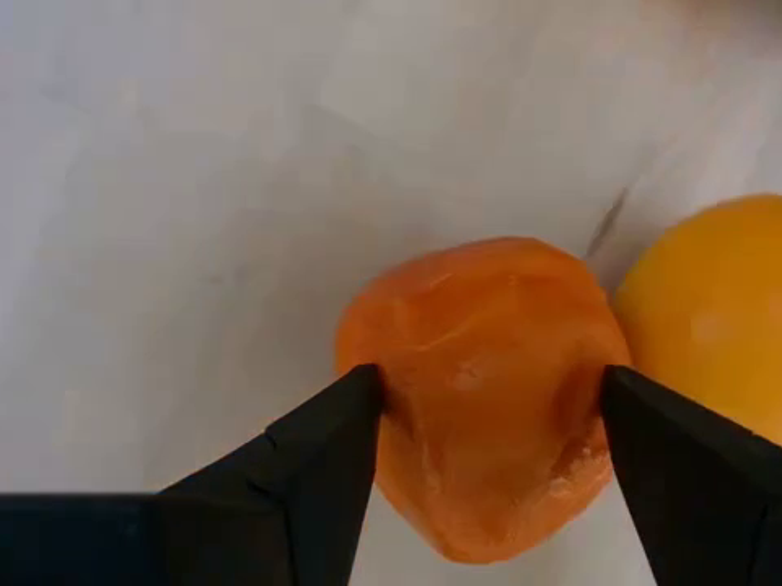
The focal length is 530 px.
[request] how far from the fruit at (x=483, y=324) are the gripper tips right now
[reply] 18 mm, roughly.
